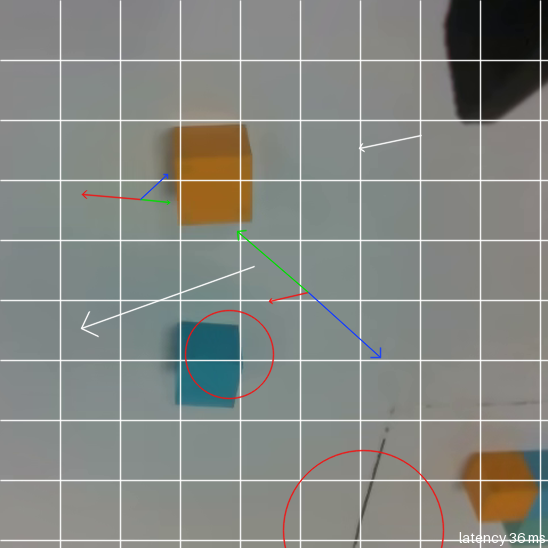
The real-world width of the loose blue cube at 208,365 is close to forty-three millimetres.
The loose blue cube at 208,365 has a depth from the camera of four hundred forty-five millimetres.
